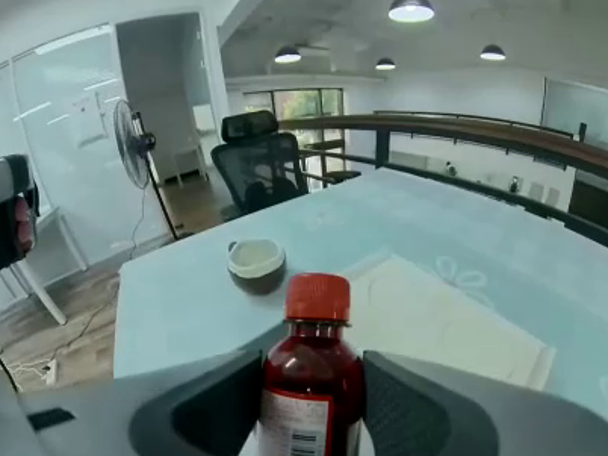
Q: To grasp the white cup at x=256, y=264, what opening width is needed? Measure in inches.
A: 3.7 inches.
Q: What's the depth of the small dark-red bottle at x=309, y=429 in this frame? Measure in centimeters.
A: 7.7 centimeters.
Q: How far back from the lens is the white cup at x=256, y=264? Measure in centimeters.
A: 38.3 centimeters.
